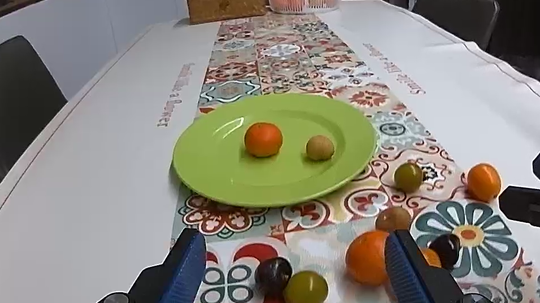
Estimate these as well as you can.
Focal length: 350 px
Prompt: Suppose the picture is drawn on a screen starting at its top row. Which shows up first, the dark plum or the small brown fruit at [320, 148]?
A) the small brown fruit B) the dark plum
Response: A) the small brown fruit

Prompt: If the arm on the image's left takes whichever of the two is further left, which does it take, the dark plum or the big orange at [367, 257]?
A) the dark plum B) the big orange
Response: A) the dark plum

Prompt: If the photo were mistakenly rotated 180 degrees and then flipped top-to-bottom, which side of centre would the big orange at [367, 257] be on, right or left?
A) left B) right
Response: A) left

